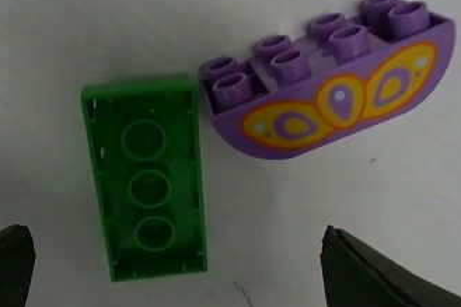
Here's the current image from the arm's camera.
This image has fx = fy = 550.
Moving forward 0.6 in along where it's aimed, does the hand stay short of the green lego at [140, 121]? yes
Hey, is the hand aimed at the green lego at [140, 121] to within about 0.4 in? no
